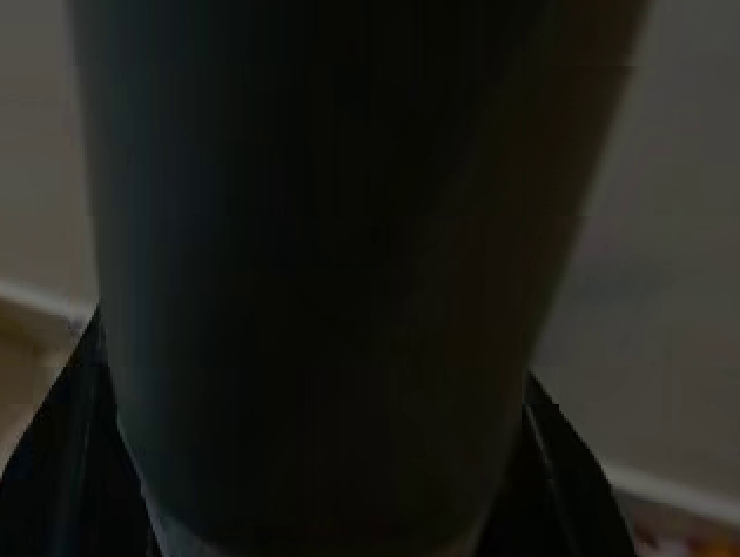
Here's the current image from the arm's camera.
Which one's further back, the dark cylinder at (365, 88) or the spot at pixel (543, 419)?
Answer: spot at pixel (543, 419)
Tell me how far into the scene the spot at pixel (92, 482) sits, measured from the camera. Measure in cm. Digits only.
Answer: 6.6
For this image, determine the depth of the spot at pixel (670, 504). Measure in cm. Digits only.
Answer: 74.9
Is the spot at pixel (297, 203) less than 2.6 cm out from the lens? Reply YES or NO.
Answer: NO
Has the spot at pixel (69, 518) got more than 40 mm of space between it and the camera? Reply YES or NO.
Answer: YES
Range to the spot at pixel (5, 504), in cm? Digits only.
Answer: 6.7
